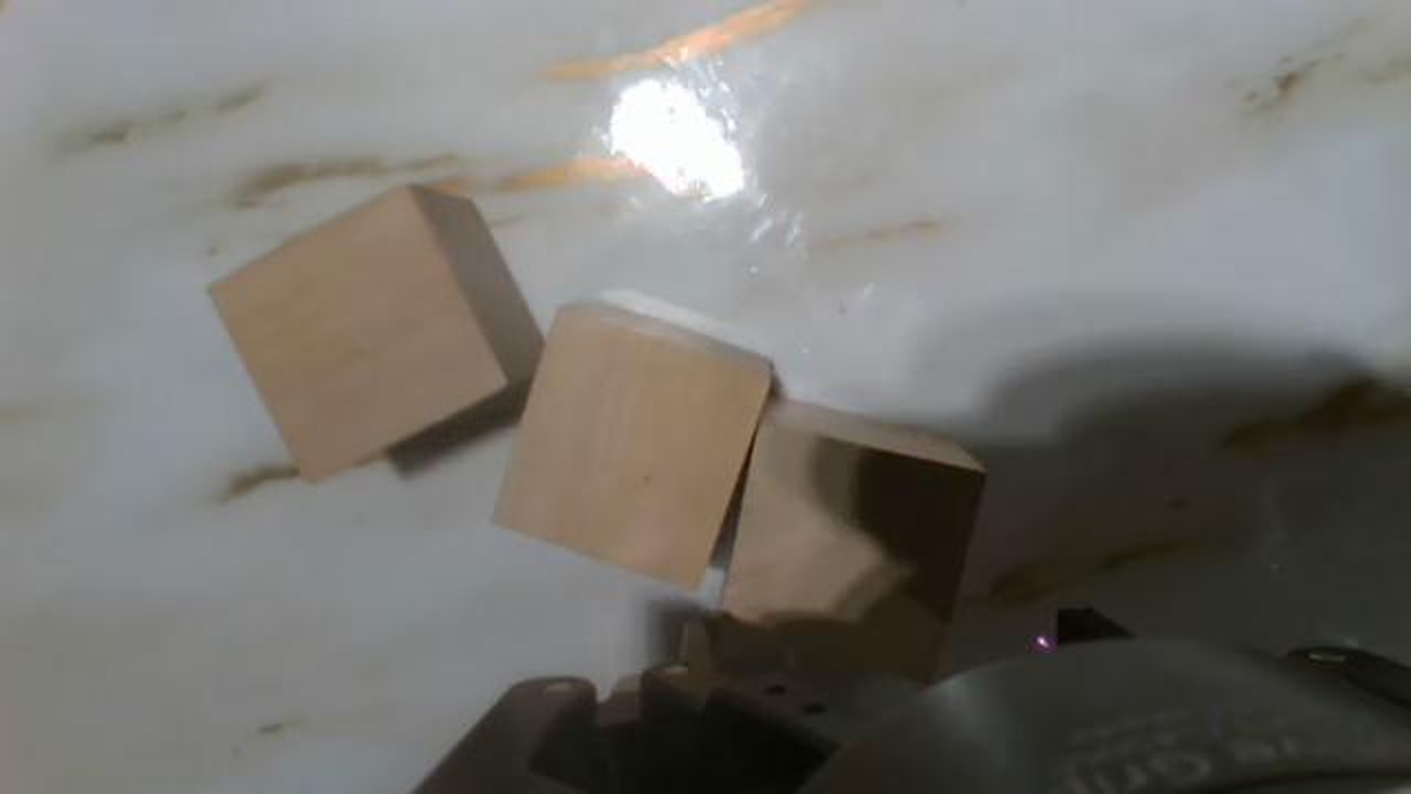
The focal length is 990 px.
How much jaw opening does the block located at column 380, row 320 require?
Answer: Looks like 6.4 cm.
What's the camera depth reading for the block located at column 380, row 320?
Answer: The block located at column 380, row 320 sits about 21.3 cm away.
